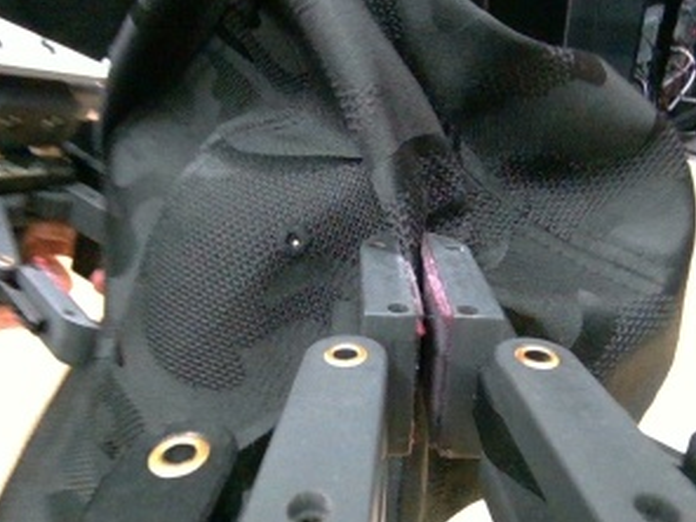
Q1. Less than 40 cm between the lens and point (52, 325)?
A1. yep

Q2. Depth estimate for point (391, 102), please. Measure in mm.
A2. 120 mm

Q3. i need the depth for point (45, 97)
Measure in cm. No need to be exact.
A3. 24 cm

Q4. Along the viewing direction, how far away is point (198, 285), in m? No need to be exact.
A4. 0.14 m

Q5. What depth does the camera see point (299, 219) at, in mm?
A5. 122 mm

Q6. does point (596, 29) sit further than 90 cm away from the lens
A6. yep

